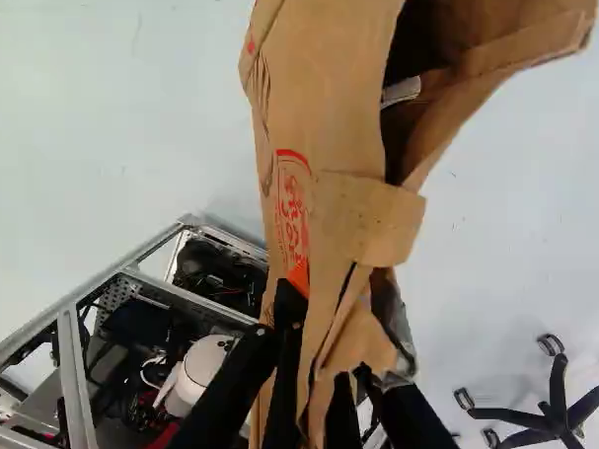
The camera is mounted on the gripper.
the spot at 260,37 depth (from camera):
12.6 centimetres.
the spot at 303,93 distance from lens:
10.0 centimetres.
sensor-to-spot at 462,438 distance:
104.0 centimetres.
measured distance the spot at 70,212 to the spot at 303,93:
92.6 centimetres.
dist the spot at 260,37 to the spot at 187,279:
59.0 centimetres.
camera depth of the spot at 110,144:
64.5 centimetres.
the spot at 187,279 camera range:
60.0 centimetres.
